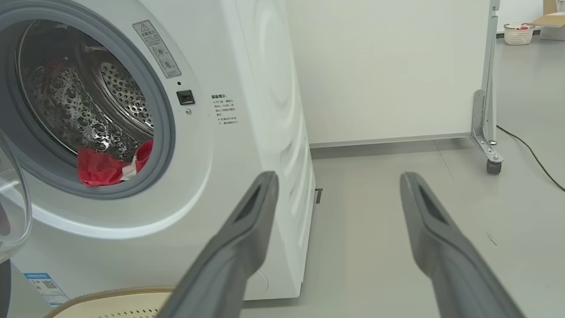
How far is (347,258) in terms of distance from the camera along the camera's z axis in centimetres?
69.9

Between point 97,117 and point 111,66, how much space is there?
0.316 ft

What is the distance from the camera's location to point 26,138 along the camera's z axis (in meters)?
0.54

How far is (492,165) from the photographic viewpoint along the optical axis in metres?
0.84

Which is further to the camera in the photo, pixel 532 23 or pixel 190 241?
pixel 532 23

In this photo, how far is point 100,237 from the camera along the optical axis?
22.76 inches

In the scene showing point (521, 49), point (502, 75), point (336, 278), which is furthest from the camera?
point (521, 49)

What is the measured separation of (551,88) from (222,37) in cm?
164.9

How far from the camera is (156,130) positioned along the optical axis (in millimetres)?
470

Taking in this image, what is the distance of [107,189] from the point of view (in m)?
0.55

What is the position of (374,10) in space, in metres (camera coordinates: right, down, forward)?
(0.246, -0.402, 0.810)

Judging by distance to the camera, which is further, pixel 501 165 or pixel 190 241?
pixel 501 165

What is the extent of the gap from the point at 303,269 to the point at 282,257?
127mm

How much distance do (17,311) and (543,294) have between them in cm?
111.3

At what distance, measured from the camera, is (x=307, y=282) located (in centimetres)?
66.3

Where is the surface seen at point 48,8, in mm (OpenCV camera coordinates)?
(-280, -181, 401)

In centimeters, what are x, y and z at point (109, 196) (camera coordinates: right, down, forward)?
(-28.0, 6.0, 54.9)

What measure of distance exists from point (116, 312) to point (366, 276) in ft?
1.52

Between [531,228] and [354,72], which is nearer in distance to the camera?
[531,228]

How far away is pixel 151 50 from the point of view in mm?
413

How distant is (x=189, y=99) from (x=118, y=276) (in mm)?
393

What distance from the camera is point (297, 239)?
0.63 metres

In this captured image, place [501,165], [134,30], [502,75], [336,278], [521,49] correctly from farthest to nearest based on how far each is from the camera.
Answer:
1. [521,49]
2. [502,75]
3. [501,165]
4. [336,278]
5. [134,30]
